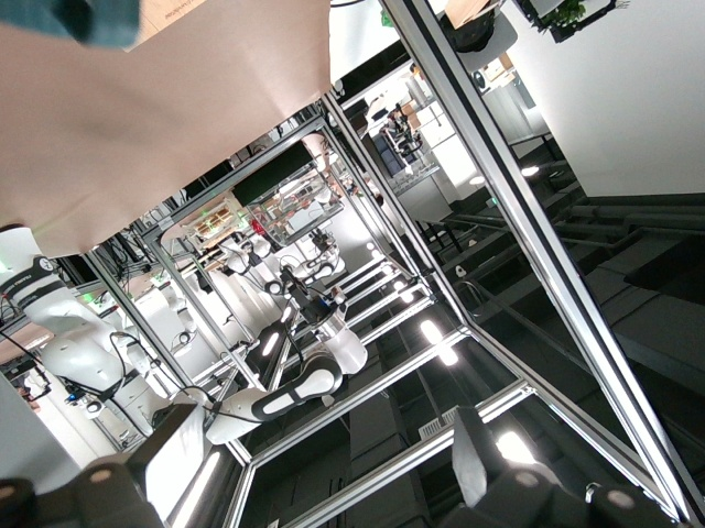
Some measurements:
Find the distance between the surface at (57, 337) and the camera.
103.5 centimeters
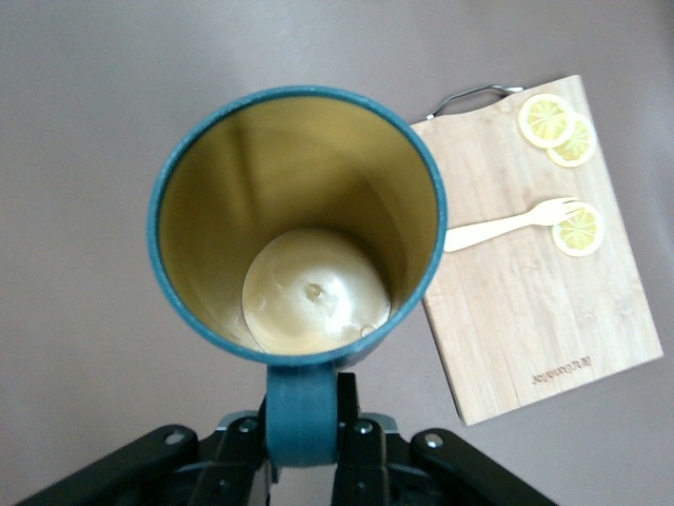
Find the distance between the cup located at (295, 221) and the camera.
19.0 centimeters
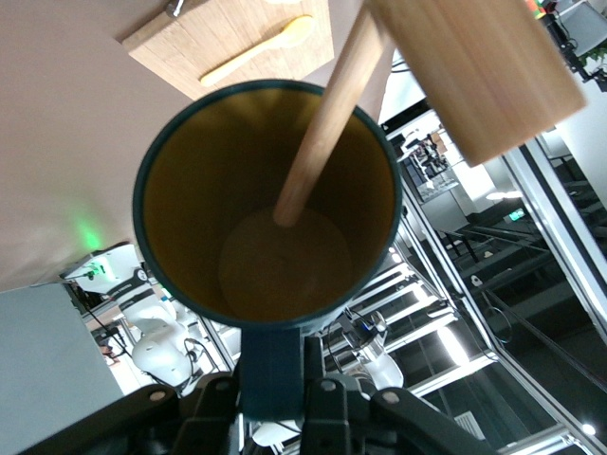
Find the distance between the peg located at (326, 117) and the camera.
10.6 centimeters
